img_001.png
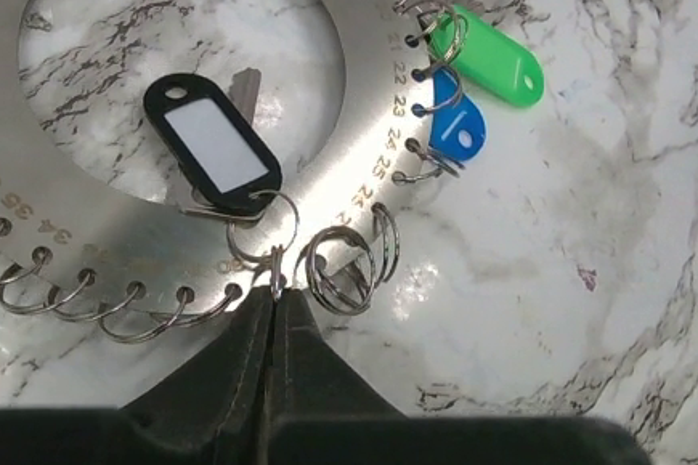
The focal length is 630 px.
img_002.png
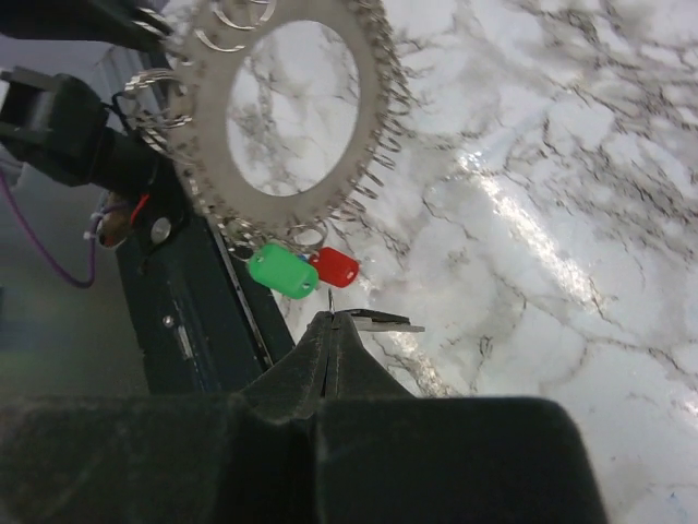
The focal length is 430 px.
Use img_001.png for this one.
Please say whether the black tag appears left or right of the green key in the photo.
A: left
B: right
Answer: A
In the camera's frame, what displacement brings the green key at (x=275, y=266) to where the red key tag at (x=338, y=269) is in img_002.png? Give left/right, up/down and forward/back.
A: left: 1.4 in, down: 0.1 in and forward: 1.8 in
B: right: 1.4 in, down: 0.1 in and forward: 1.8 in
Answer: B
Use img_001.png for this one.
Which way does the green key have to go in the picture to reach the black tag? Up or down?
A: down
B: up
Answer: A
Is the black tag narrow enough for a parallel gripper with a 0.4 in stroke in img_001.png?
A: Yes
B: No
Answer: B
